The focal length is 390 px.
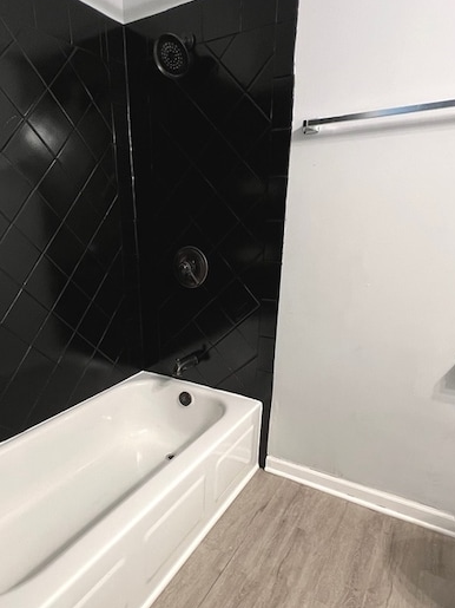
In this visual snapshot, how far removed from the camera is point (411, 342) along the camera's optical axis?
5.38 feet

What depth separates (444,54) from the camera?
148cm

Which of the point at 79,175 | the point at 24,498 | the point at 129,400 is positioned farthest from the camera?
the point at 129,400

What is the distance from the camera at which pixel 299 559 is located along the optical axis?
1.47 metres

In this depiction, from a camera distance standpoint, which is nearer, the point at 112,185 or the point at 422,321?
the point at 422,321

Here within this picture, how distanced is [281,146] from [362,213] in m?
0.43

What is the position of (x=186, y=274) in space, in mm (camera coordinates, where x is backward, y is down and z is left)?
(-2010, -132, 222)

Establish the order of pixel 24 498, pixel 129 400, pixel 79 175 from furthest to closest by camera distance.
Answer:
1. pixel 129 400
2. pixel 79 175
3. pixel 24 498

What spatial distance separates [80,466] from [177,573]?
73 cm

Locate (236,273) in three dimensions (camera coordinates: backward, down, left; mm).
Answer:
(-1919, -127, -27)

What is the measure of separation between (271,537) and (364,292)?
111 cm

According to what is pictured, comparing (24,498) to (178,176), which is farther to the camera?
(178,176)

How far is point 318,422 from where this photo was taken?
1.86 m

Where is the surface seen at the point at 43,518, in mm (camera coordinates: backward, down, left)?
(-1457, 927, 795)

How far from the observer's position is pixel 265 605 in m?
1.26

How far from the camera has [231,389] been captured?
80.4 inches

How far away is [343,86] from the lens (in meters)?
1.63

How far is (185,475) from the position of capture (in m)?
1.38

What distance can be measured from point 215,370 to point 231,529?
796 mm

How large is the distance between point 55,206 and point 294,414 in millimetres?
1483

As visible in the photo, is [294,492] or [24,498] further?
[294,492]

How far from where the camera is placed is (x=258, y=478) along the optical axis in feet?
6.37

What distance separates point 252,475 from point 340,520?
18.2 inches
